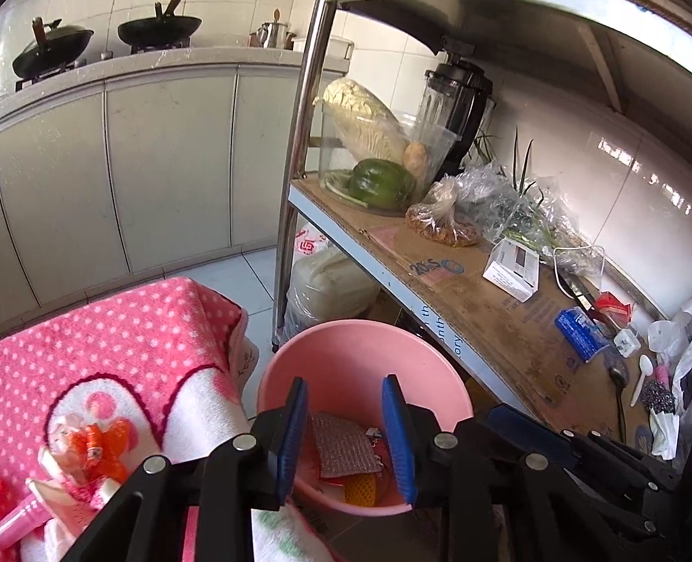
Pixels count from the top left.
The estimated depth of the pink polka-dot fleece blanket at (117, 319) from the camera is 0.244m.
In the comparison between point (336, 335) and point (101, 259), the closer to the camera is point (336, 335).
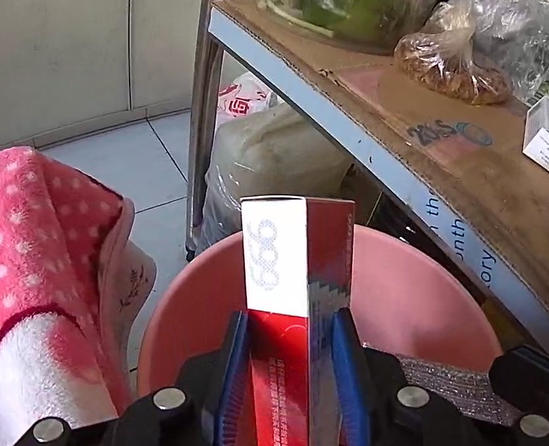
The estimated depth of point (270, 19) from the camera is 0.378m.
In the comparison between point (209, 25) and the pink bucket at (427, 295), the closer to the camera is the pink bucket at (427, 295).
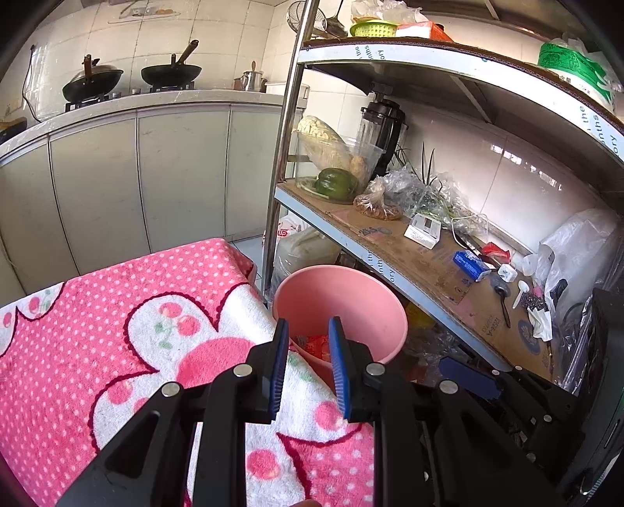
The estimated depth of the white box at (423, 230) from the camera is 0.453m.
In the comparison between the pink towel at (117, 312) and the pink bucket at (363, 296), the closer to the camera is the pink towel.
